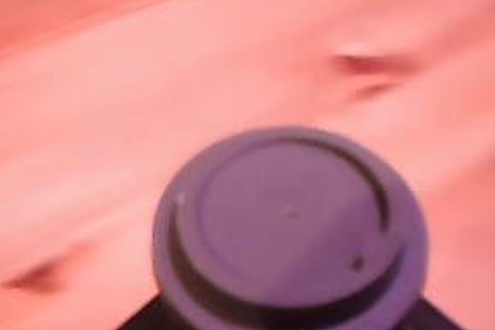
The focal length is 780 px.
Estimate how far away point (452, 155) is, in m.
0.284
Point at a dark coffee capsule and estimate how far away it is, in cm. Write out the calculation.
Pixel: (289, 253)
Endpoints: (152, 248), (427, 248)
Apparent span = 427 - 152 = 275 px
Real span ≈ 3.2 cm
Distance = focal length * real span / apparent span = 780 * 3.2 / 275 = 9.1 cm
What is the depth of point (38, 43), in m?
0.319
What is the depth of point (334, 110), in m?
0.297
